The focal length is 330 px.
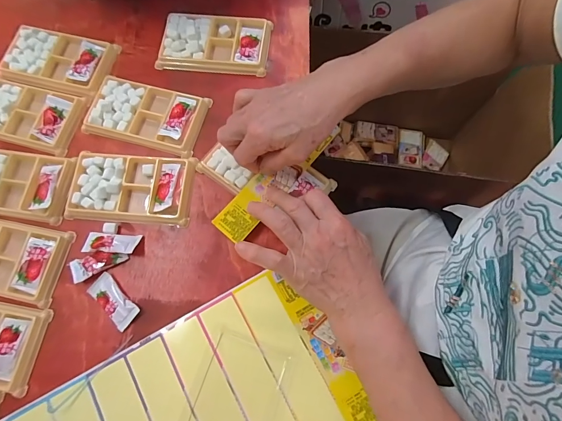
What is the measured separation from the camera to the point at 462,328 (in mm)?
267

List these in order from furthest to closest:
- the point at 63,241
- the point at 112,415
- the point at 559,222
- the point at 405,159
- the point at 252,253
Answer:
the point at 405,159 → the point at 63,241 → the point at 112,415 → the point at 252,253 → the point at 559,222

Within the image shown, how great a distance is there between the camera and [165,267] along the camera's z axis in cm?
34.9

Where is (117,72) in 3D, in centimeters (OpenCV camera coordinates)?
(-20.7, -17.5, 41.9)

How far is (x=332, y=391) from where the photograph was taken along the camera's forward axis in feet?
1.030

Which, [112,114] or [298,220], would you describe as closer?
[298,220]

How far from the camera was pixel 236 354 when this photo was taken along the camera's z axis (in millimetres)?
324

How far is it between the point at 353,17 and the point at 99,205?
2.043ft

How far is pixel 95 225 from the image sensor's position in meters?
0.367

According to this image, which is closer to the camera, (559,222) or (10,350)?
(559,222)

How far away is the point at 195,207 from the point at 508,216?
28.8cm

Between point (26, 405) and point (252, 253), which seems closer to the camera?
point (252, 253)

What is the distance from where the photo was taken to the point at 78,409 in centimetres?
31.5

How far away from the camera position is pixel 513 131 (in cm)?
72.0

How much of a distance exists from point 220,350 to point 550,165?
309mm

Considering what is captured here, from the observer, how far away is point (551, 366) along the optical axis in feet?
0.610

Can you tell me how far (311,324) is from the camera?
330mm

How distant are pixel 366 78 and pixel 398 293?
0.231m

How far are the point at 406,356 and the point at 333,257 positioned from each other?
0.096 metres

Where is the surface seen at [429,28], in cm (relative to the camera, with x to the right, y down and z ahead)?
(13.6, -16.7, 30.4)

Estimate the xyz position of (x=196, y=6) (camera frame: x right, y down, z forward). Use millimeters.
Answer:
(-109, -265, 428)

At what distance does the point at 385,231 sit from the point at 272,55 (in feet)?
0.906

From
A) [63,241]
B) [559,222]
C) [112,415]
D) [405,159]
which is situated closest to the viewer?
[559,222]
